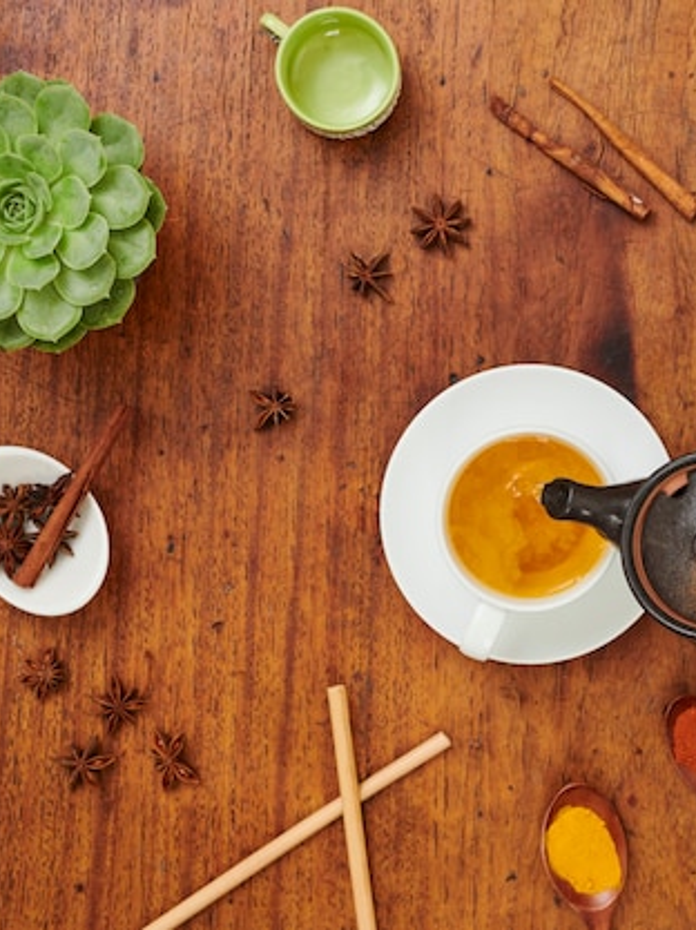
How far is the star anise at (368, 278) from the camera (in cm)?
67.0
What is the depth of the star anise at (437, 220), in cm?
66.9
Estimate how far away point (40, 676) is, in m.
0.673
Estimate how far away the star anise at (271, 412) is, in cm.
66.9
